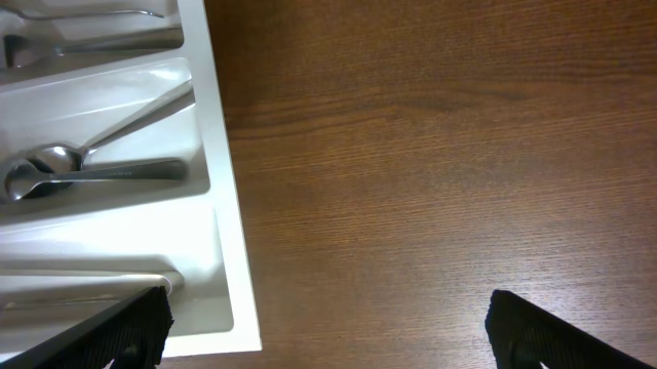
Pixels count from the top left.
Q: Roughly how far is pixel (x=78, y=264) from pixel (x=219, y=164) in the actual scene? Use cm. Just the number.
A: 19.5
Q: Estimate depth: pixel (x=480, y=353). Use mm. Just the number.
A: 273
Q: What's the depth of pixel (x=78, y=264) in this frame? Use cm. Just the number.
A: 30.8
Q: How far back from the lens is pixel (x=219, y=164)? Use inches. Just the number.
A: 9.2
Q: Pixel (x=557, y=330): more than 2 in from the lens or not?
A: Yep
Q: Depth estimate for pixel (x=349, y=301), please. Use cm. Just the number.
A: 28.3
